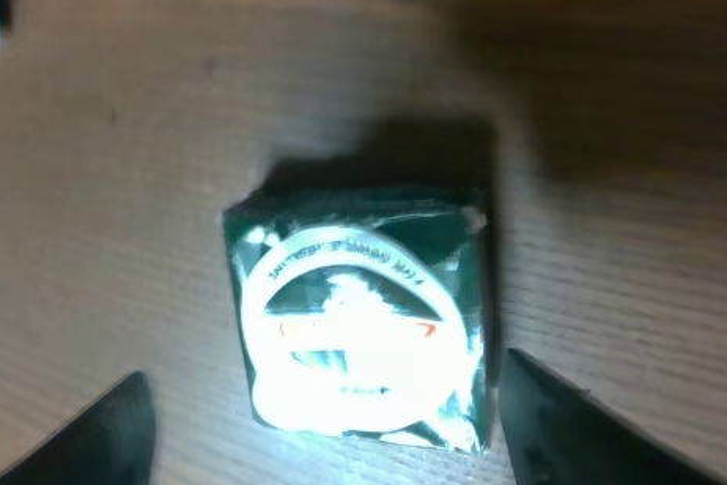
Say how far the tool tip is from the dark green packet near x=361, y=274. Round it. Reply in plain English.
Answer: 0.03 m, roughly.
